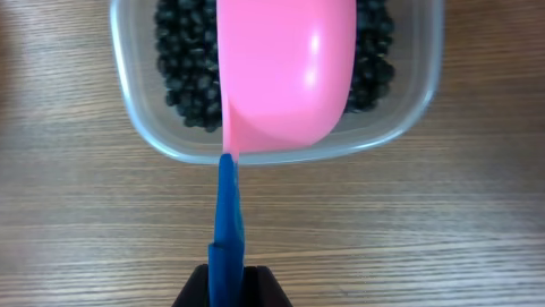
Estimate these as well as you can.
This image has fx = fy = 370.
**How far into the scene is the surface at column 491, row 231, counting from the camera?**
About 29.8 centimetres

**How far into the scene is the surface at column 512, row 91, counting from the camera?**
About 26.8 centimetres

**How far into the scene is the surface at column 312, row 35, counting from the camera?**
About 12.0 centimetres

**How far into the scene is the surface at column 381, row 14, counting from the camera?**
About 21.1 centimetres

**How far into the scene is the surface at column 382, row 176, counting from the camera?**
About 28.2 centimetres

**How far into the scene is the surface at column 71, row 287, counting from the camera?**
About 30.0 centimetres

